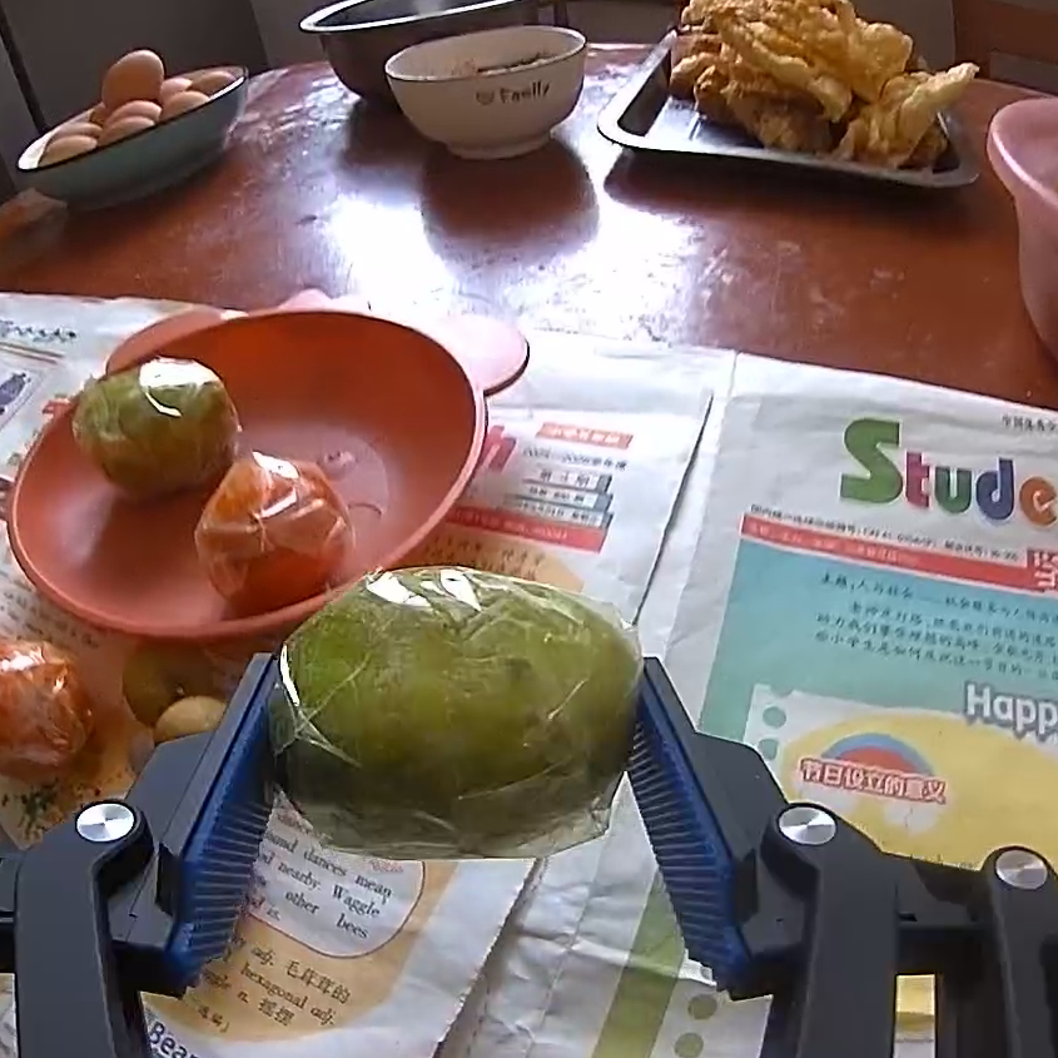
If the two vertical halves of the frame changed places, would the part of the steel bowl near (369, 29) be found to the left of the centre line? no
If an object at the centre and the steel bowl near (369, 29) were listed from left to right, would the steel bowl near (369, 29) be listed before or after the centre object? before
